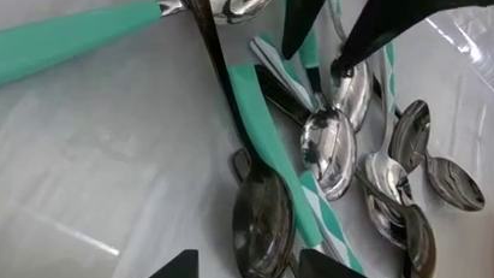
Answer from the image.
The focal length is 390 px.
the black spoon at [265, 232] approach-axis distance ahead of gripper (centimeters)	8
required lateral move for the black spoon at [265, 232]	right
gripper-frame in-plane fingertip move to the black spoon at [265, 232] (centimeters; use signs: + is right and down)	(2, 3)
